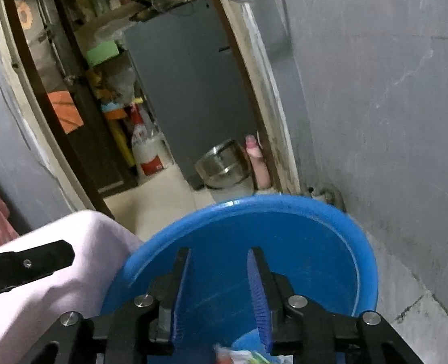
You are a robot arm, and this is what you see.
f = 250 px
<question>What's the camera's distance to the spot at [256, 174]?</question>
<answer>Roughly 103.4 centimetres</answer>
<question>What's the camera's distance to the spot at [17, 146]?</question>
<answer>Roughly 58.4 centimetres</answer>
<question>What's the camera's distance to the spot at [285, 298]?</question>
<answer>Roughly 8.1 centimetres</answer>
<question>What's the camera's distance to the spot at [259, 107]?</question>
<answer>Roughly 80.2 centimetres</answer>
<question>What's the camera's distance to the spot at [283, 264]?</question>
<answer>Roughly 32.7 centimetres</answer>
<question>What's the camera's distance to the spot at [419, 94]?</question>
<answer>Roughly 32.6 centimetres</answer>
